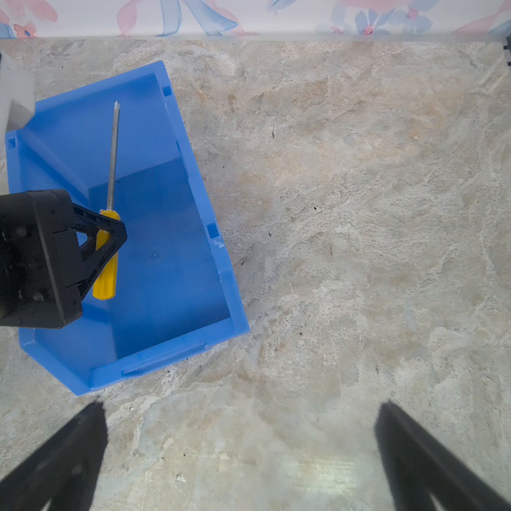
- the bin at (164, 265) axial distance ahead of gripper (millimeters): 222
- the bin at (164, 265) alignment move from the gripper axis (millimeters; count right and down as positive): -86, 68
